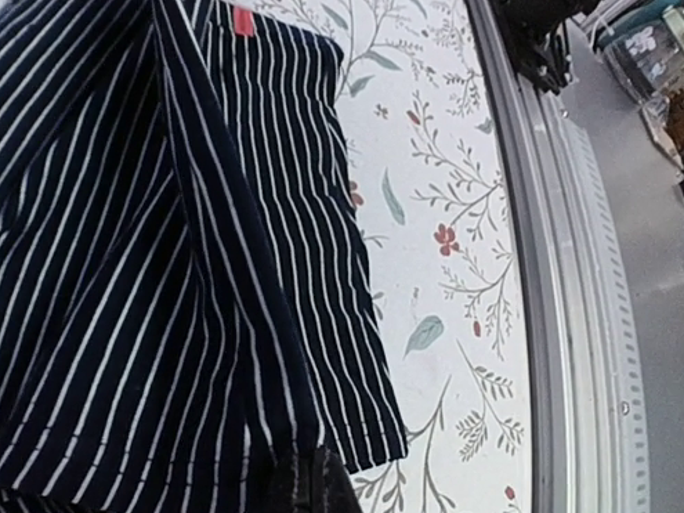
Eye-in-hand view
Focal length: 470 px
**Is it the spot at pixel <466, 476> or the spot at pixel <654, 374> that's farther from the camera?**
The spot at pixel <654, 374> is the farther one.

**Is it the spot at pixel <386, 133> or the spot at pixel <605, 274> that's farther from the camera?**
The spot at pixel <605, 274> is the farther one.

**Is it the spot at pixel <632, 289> or the spot at pixel <681, 302> that's farther from the camera?**
The spot at pixel <681, 302> is the farther one.

**What's the depth to the spot at pixel <55, 154>?**
It's about 5 inches away.

**Find the distance between the spot at pixel <466, 476> and the spot at pixel <654, 374>.**
About 10 inches apart.

